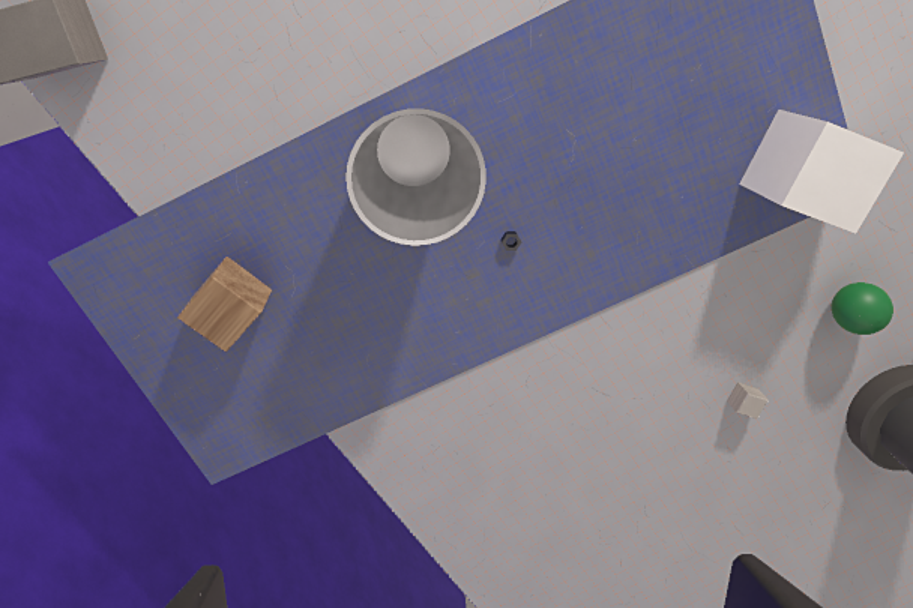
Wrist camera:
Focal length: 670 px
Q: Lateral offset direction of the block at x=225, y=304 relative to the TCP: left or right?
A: left
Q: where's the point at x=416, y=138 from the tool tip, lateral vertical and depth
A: 0.008 meters to the left, then 0.006 meters up, then 0.379 meters forward
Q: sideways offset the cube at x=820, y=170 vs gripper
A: 0.250 meters to the right
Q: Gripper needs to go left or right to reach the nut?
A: right
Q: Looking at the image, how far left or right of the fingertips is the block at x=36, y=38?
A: 0.233 meters to the left
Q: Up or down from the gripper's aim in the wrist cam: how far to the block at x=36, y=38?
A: 0.074 meters up
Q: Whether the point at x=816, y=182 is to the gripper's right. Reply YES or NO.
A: YES
